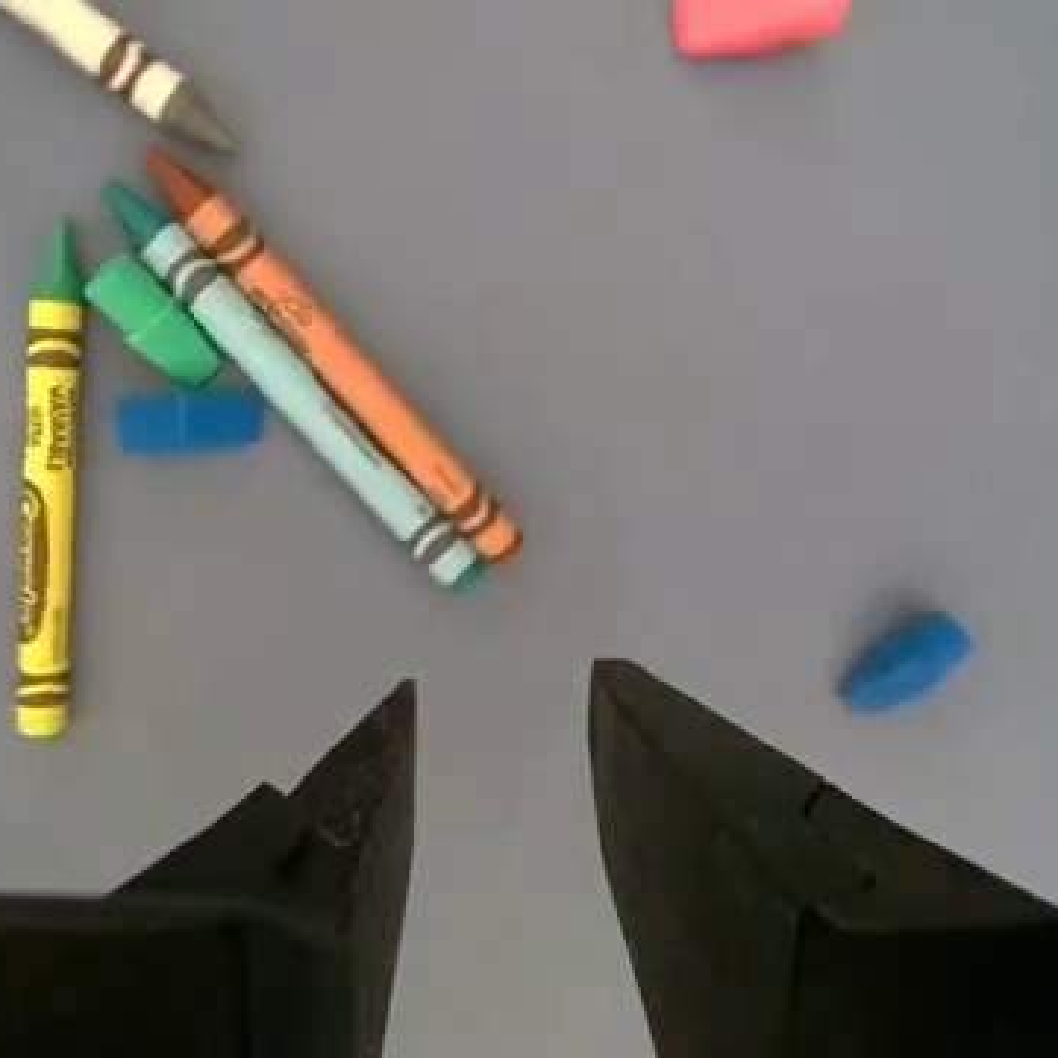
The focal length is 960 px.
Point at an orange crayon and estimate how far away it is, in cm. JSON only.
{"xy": [210, 216], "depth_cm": 15.5}
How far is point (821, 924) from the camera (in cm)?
5.4
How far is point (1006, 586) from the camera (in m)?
0.187
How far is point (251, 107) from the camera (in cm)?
15.9
